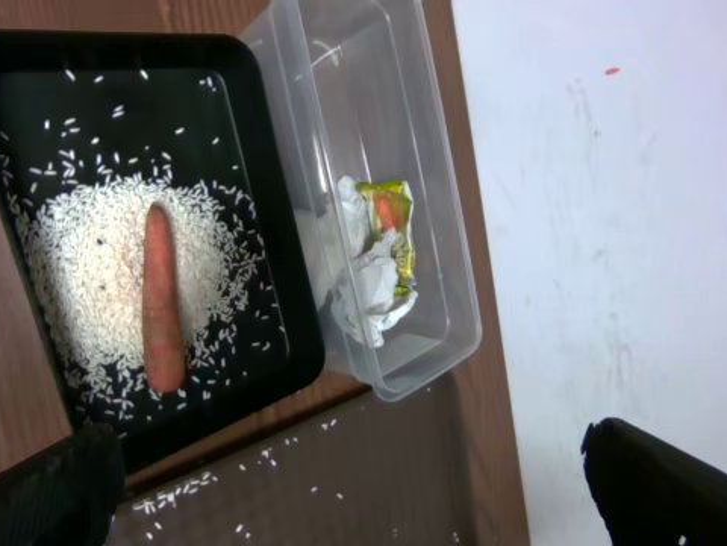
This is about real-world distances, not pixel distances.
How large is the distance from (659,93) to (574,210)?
0.430ft

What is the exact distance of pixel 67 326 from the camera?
31.3 cm

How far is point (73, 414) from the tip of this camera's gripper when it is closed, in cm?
29.2

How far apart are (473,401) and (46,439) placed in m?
0.440

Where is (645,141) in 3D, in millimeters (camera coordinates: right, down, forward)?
(263, -122, 462)

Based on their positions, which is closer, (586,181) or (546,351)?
(586,181)

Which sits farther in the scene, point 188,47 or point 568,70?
point 568,70

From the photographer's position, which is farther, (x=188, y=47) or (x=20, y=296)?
(x=188, y=47)

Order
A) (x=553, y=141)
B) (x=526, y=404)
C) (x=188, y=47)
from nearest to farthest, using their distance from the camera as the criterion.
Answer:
1. (x=188, y=47)
2. (x=553, y=141)
3. (x=526, y=404)

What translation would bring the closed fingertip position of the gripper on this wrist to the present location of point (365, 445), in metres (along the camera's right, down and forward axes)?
(0.005, 0.134, 0.384)

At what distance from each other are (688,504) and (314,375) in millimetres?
344

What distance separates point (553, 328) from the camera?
1.894 ft

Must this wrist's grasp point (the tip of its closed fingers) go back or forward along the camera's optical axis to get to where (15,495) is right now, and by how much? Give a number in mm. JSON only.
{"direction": "back", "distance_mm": 29}

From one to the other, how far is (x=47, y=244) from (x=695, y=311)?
21.23 inches

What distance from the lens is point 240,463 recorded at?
0.392m

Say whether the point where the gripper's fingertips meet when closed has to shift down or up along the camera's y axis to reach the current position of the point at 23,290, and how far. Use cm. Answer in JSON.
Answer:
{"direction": "up", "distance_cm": 2.3}

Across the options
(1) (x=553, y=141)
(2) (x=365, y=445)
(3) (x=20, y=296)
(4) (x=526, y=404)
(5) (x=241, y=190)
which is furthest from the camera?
(4) (x=526, y=404)

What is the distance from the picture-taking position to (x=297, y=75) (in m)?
0.338

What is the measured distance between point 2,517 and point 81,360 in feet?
0.954

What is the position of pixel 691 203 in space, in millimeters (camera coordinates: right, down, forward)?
(295, -62, 448)

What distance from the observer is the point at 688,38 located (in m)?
0.421

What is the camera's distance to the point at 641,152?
46.7 centimetres

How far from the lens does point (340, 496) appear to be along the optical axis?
45.7 centimetres

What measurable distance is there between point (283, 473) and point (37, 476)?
0.376 m

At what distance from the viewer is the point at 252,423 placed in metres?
0.403

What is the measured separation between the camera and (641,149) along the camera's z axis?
1.531 ft

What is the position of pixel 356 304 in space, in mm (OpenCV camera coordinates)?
(-5, 23, 360)
